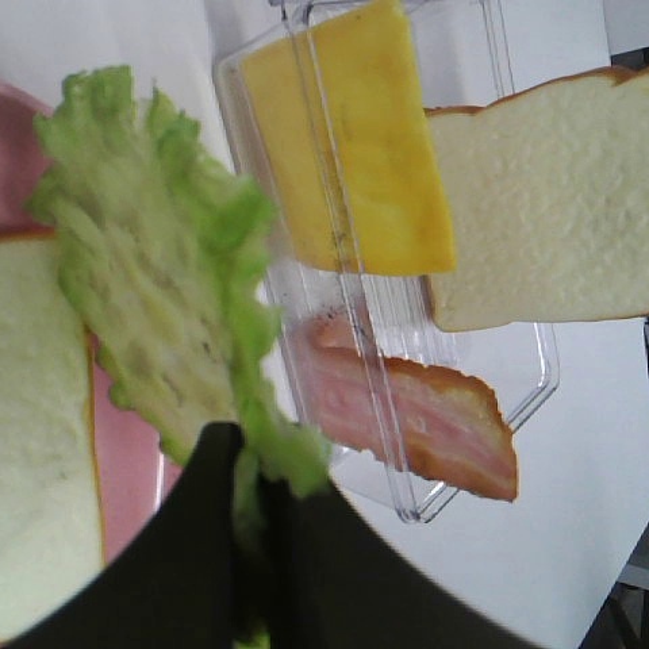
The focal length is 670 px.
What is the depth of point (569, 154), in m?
0.268
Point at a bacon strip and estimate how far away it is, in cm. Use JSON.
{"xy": [457, 436], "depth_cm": 21.2}
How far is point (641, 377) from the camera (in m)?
0.558
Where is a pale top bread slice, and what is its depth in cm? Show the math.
Location: (563, 175)
Edge pixels: (555, 81), (555, 321)
Span in pixels = 321 − 81 = 240 px
True span ≈ 10.1 cm
Depth = focal length × true span ÷ span in pixels = 670 × 10.1 ÷ 240 = 28.2 cm
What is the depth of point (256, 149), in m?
0.248
